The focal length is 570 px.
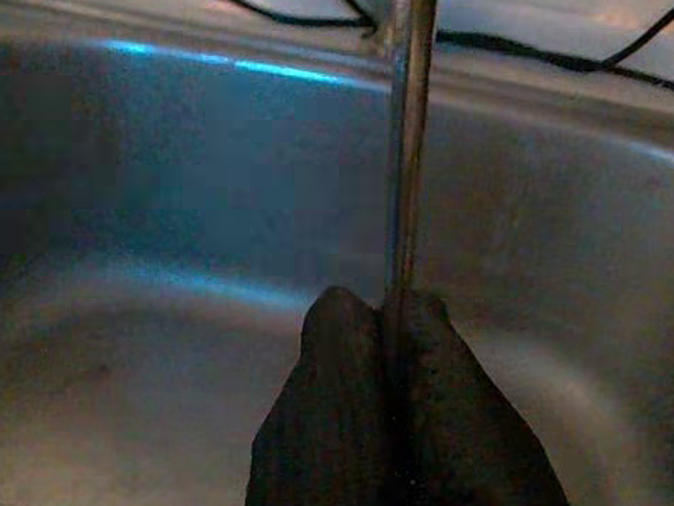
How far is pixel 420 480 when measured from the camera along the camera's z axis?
0.06 meters

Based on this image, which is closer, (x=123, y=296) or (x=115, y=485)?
(x=115, y=485)

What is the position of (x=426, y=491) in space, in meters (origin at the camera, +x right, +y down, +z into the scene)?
(0.010, 0.027, 0.062)

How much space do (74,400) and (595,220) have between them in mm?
323

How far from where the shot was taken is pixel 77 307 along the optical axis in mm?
362

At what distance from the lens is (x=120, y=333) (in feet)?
1.18

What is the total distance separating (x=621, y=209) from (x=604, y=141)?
0.04m

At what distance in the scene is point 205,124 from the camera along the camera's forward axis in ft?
1.10

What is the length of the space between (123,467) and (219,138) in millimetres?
193

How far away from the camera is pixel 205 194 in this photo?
0.36m

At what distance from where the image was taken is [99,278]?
0.37m

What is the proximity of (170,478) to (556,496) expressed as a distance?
271mm

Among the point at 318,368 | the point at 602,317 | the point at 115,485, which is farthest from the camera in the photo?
the point at 602,317

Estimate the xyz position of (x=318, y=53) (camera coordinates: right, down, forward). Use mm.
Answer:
(-11, -119, 335)

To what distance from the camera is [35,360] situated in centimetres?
33.4

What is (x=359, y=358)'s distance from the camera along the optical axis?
0.238 ft

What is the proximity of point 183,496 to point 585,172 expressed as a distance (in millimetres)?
285

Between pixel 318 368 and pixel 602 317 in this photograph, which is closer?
pixel 318 368

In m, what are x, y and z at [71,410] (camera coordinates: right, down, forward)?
(-0.151, 0.090, 0.315)

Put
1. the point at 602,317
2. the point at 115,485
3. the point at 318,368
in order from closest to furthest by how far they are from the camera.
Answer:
the point at 318,368 < the point at 115,485 < the point at 602,317

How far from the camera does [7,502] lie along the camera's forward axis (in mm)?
270

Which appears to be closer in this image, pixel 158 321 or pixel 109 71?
pixel 109 71
